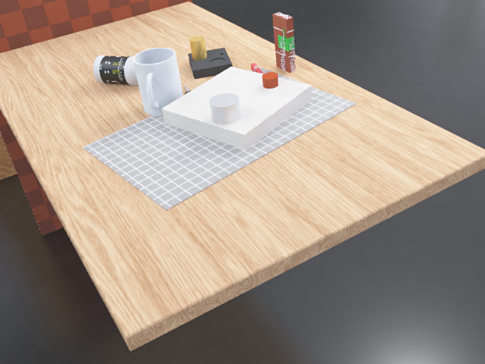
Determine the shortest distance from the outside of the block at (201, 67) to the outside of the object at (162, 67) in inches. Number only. 3.6
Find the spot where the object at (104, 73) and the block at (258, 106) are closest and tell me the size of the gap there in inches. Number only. 5.6
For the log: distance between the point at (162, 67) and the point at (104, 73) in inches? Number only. 9.0
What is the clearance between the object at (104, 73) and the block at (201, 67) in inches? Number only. 3.1
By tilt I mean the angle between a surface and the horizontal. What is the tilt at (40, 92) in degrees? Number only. 0
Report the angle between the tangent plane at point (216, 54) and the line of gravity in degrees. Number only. 88
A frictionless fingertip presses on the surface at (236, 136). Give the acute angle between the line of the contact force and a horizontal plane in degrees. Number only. 1
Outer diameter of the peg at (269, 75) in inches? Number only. 1.3
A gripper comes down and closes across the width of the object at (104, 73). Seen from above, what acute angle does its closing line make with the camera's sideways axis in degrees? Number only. 67
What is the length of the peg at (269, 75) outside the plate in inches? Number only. 0.8
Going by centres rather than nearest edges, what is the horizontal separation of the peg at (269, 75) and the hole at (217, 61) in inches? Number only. 8.3
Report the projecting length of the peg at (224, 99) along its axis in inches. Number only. 1.4
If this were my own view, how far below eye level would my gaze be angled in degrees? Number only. 35
